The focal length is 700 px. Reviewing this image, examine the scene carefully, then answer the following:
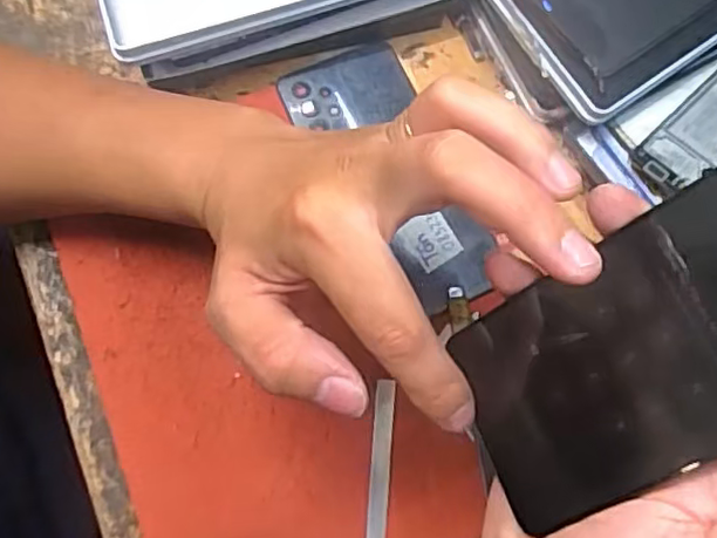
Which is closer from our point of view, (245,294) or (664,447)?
(664,447)

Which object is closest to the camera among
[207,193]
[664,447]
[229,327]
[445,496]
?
[664,447]

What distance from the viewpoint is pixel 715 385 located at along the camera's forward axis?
212mm

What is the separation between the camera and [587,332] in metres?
0.240

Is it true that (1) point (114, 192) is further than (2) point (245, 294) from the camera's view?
Yes

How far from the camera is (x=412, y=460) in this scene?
346mm

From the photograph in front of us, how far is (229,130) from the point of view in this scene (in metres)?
0.297

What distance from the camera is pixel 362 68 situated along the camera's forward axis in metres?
0.388

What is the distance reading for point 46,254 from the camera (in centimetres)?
36.8

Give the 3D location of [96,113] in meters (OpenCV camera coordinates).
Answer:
(-0.113, -0.068, 0.302)

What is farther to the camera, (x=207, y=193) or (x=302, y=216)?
(x=207, y=193)

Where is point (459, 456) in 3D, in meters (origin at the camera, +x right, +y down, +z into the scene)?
(0.048, 0.084, 0.344)

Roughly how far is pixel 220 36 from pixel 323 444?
20.7 cm

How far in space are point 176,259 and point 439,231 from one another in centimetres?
13.5

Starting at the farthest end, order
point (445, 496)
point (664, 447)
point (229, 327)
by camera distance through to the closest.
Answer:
point (445, 496) > point (229, 327) > point (664, 447)

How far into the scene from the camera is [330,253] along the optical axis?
0.227 m

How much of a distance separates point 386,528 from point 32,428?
0.257m

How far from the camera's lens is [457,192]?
0.197 m

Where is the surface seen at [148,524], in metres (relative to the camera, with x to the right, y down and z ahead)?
(-0.093, 0.110, 0.344)

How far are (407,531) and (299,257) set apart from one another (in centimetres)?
16.7

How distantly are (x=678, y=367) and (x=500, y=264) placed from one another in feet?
0.214

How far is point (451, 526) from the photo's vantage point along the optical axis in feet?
1.115

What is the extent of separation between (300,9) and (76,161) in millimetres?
137
